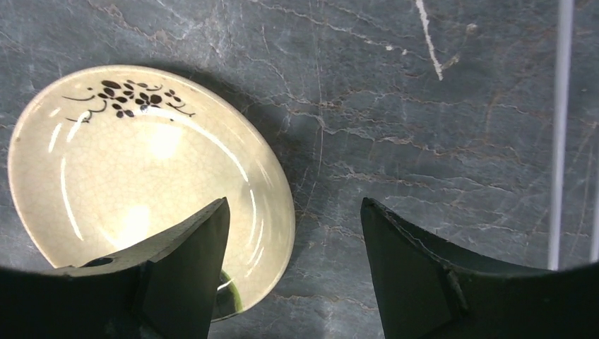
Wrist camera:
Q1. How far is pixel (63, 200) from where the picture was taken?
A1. Roughly 173 mm.

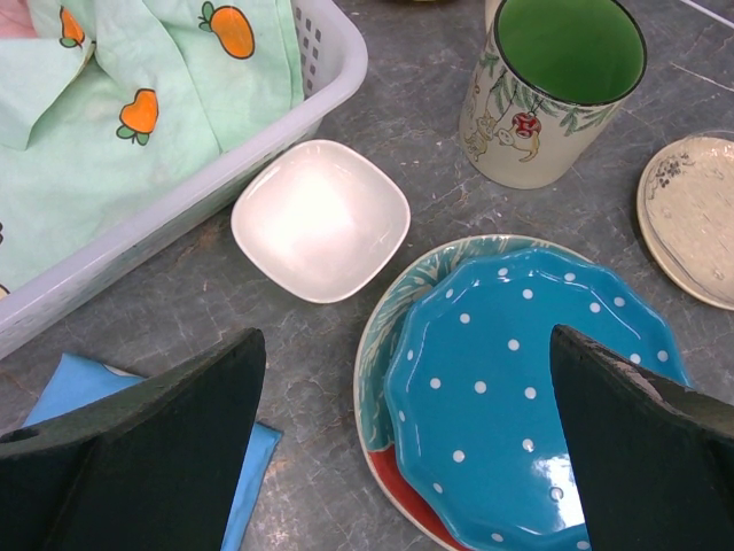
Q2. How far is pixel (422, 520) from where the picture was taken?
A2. Roughly 291 mm.

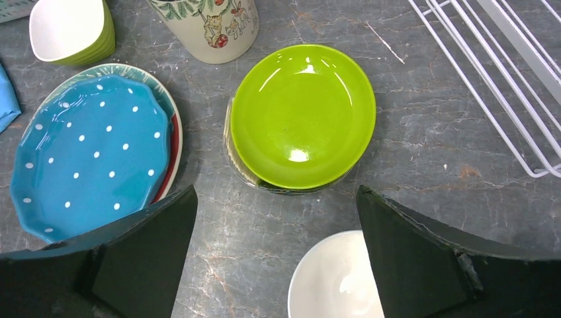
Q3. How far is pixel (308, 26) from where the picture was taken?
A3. Roughly 347 mm.

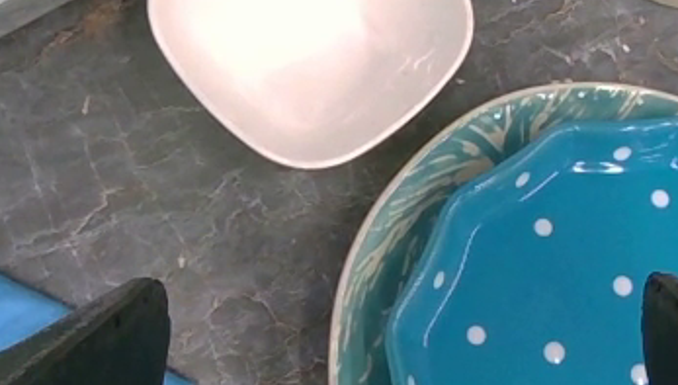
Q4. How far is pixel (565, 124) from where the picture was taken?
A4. Roughly 311 mm.

